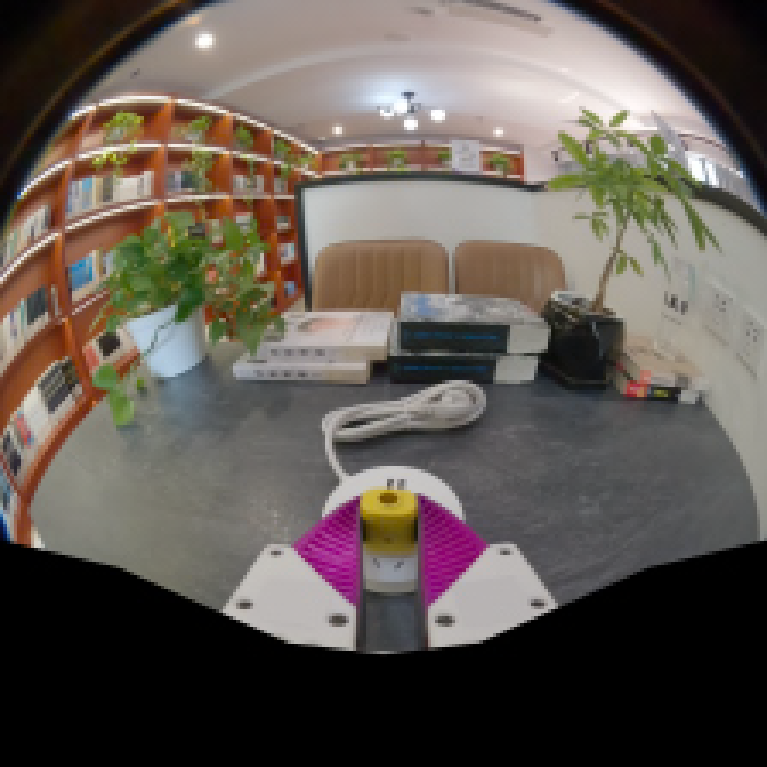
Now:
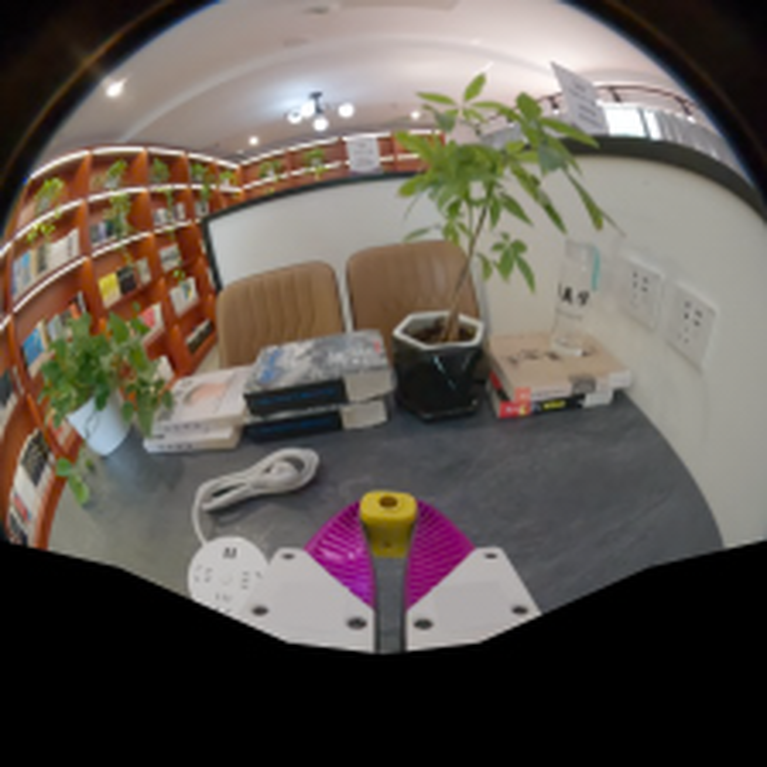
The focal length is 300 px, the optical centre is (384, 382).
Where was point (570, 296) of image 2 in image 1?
[675, 303]
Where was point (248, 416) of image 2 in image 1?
[395, 348]
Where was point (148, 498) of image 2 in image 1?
[233, 425]
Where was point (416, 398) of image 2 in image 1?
[561, 364]
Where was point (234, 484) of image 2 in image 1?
[381, 413]
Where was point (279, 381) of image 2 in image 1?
[441, 317]
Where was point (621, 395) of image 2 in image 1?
[701, 400]
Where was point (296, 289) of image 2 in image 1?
[405, 262]
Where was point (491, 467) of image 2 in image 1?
[628, 431]
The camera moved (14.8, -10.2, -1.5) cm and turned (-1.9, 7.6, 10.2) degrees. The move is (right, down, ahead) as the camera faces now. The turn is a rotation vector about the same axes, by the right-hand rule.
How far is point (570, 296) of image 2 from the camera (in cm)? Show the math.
In image 1: (675, 303)
Lens distortion: too large to triangulate
Depth ≈ 36.9 cm
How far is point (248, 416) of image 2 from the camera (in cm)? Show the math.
In image 1: (395, 348)
Lens distortion: too large to triangulate
Depth ≈ 39.8 cm
